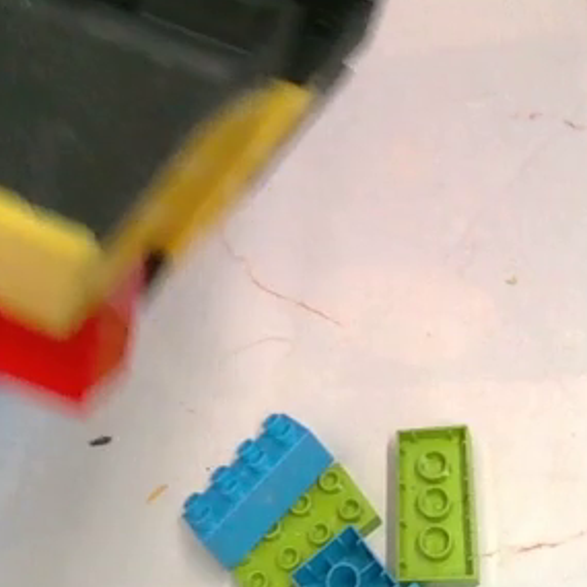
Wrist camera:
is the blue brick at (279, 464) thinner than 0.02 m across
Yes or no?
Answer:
No
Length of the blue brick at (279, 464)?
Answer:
0.061 m
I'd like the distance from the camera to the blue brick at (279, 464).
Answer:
0.343 m
